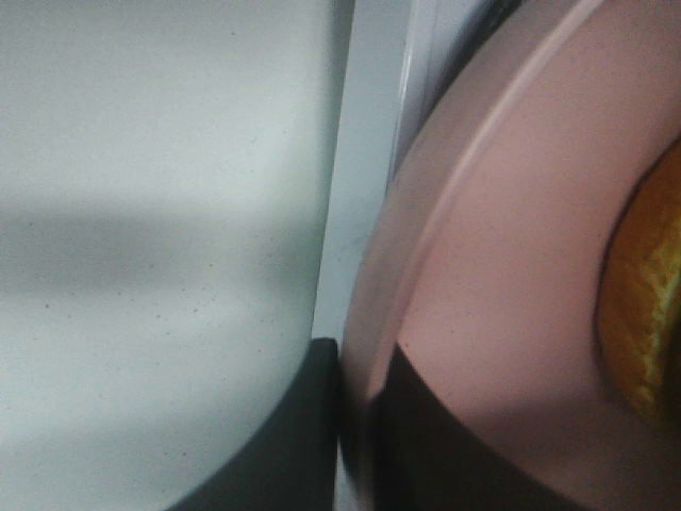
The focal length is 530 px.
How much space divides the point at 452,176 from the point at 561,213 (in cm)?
6.3

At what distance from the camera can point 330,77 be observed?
16.9 centimetres

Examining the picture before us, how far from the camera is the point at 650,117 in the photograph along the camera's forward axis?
128 millimetres

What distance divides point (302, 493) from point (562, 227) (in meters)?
0.096

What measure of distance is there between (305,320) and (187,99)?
81mm

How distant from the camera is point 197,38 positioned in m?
0.146

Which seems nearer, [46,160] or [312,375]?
[312,375]

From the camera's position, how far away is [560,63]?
10.8cm

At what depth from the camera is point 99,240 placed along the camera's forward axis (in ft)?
0.464

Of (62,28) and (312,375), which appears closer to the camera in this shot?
(312,375)

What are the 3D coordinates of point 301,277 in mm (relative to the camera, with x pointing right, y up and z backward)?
(-13, -14, -177)

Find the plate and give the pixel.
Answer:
[500, 267]

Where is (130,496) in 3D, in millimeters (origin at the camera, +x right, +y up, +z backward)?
(-63, -77, -160)

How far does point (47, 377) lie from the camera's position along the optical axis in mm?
140

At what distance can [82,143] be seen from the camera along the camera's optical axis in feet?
0.439

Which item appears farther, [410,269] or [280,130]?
[280,130]

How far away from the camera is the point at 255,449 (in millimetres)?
74

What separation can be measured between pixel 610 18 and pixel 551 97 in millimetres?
18
